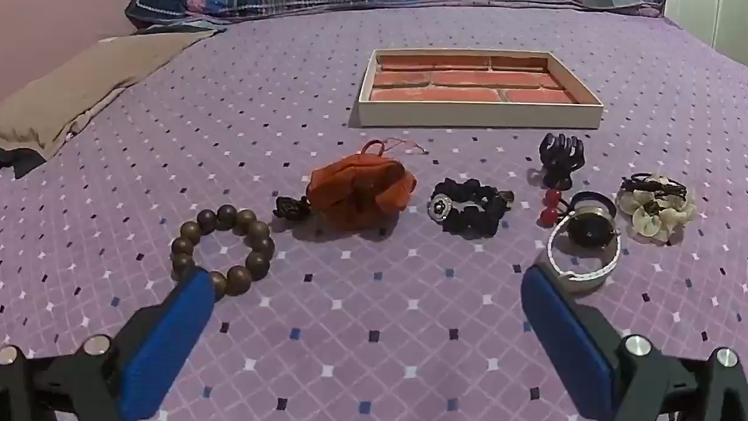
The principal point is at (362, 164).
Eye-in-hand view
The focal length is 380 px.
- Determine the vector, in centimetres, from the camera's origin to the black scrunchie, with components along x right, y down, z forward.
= (8.7, 4.3, 30.7)
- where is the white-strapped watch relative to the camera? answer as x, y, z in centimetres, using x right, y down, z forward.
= (19.0, 7.5, 27.4)
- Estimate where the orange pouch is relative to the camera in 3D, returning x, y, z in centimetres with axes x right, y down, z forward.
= (-0.3, 2.6, 30.0)
